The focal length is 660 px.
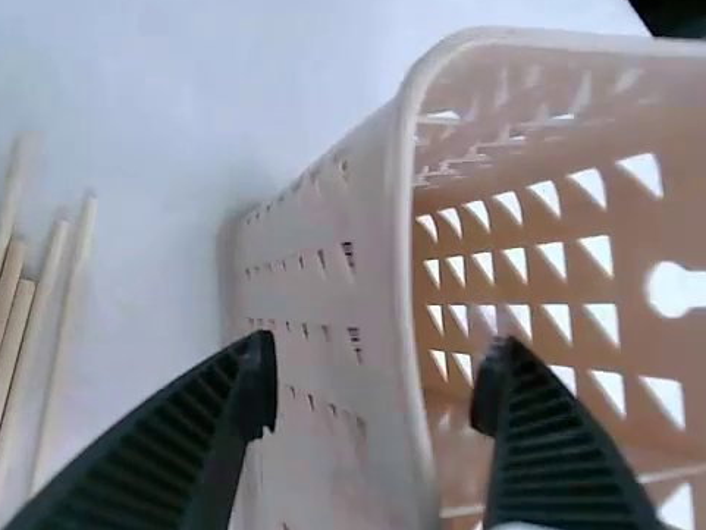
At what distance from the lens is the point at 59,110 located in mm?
243

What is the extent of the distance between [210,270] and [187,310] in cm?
1.8

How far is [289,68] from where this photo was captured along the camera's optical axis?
0.274 metres

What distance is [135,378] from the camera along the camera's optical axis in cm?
24.4

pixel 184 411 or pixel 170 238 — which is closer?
pixel 184 411

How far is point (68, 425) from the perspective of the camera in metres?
0.231

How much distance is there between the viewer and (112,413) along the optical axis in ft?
0.788

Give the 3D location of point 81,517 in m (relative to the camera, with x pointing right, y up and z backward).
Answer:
(-0.035, -0.032, -0.084)

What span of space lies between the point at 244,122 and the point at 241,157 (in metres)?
0.014

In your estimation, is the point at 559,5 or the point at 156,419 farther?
the point at 559,5

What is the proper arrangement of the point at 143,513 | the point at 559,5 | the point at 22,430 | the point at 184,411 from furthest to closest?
the point at 559,5
the point at 22,430
the point at 184,411
the point at 143,513

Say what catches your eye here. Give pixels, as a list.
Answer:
- basket (574, 55)

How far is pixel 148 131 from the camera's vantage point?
25.3 centimetres

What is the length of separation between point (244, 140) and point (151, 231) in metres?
0.052

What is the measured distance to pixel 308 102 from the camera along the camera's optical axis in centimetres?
27.7

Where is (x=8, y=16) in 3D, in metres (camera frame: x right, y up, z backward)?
(-0.128, 0.092, -0.239)

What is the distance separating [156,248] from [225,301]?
3.4cm

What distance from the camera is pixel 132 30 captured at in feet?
0.825
